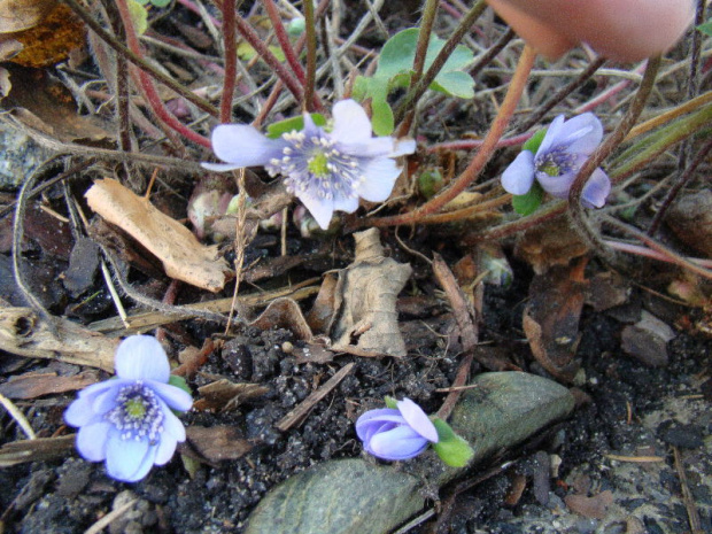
Question: How far off is the small stone at pixel x=648, y=340 from the hairy stem at pixel x=477, y=159 in meters? Tell me briefly.
Answer: About 0.052 metres, straight-line.

Question: camera to the small stone at pixel x=648, y=340 distance pls
Report lengths in meters. Tell me briefly.
Answer: Estimated at 0.154 metres.

Question: Longest visible extent of the piece of bark at pixel x=160, y=235 in meters? Answer in a sentence.
Answer: I'd say 0.026 metres.

